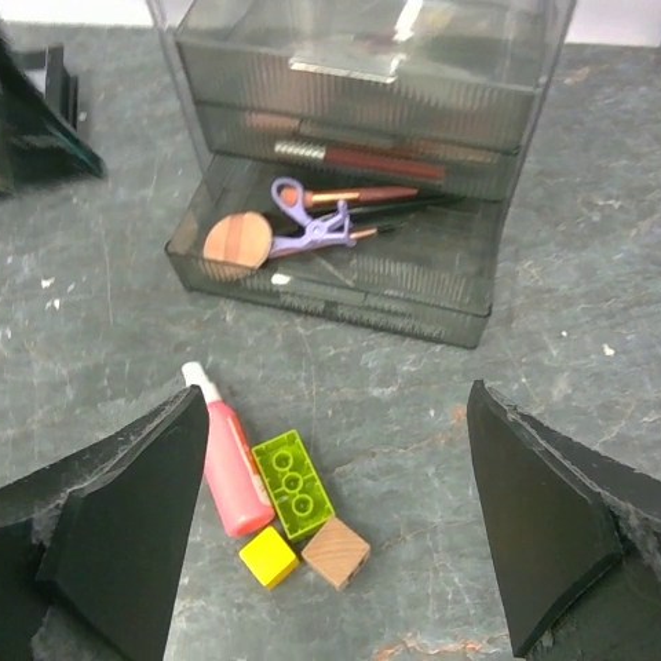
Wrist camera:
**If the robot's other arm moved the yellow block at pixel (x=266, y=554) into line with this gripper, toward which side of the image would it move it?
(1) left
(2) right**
(2) right

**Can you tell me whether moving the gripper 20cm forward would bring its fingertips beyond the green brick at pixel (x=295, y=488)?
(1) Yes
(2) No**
(1) Yes

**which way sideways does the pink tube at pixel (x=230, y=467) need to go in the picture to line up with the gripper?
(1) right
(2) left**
(1) right

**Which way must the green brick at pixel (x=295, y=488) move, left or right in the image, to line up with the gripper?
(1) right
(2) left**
(1) right

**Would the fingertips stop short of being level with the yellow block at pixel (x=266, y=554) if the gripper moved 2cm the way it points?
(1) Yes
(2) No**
(1) Yes

